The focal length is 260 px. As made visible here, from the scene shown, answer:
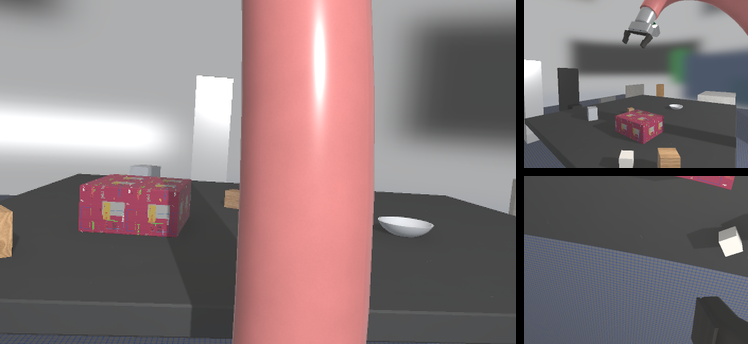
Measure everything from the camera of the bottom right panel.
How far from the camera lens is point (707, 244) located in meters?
0.451

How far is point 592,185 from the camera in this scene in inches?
17.31

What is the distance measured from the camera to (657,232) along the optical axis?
0.464 meters

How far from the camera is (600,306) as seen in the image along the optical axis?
6.185 ft

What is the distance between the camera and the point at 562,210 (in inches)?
19.20

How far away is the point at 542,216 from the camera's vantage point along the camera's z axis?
509 millimetres

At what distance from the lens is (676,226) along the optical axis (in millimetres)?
447

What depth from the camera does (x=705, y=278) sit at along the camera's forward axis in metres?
1.474
